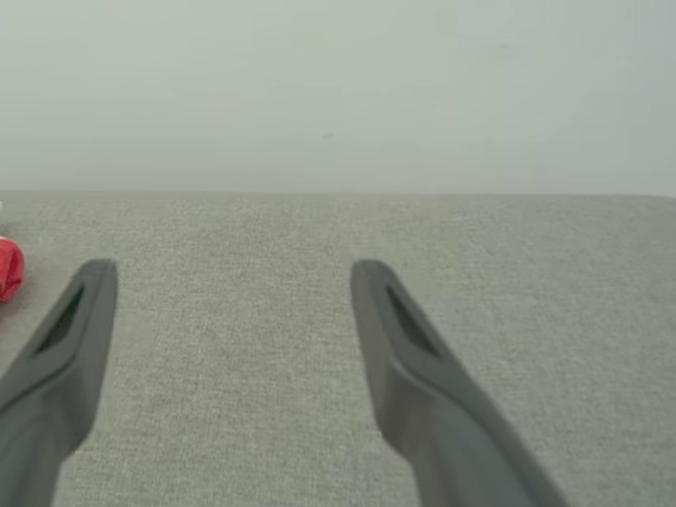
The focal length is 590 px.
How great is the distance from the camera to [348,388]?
11.31 inches

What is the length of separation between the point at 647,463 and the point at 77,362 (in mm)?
263

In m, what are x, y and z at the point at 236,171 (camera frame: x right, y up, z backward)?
(-0.113, 0.093, -0.643)

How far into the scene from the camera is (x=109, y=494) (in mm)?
229

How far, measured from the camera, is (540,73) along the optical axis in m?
0.60

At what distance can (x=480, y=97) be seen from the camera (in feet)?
1.99

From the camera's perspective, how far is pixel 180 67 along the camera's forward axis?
22.69 inches

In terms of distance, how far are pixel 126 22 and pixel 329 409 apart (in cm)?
45.7

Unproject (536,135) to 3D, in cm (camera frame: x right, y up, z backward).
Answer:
(19.7, 12.0, -63.1)

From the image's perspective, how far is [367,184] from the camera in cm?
65.6

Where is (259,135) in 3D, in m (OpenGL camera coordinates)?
(-0.085, 0.127, -0.620)

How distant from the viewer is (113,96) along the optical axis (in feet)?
1.93

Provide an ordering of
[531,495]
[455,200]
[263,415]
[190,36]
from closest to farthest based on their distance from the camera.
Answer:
[531,495]
[263,415]
[455,200]
[190,36]

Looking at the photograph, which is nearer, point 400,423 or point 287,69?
point 400,423

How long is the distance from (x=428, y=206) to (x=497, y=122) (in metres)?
0.21

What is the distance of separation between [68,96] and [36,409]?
1.979ft

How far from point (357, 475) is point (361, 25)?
443 mm

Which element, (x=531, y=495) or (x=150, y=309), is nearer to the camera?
(x=531, y=495)

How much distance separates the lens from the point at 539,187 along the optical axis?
0.66 meters

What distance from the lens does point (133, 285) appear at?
34.3 cm

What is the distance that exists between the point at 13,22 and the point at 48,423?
61.1cm

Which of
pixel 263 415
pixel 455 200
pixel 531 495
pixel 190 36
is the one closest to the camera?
pixel 531 495

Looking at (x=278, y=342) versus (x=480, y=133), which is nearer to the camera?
(x=278, y=342)
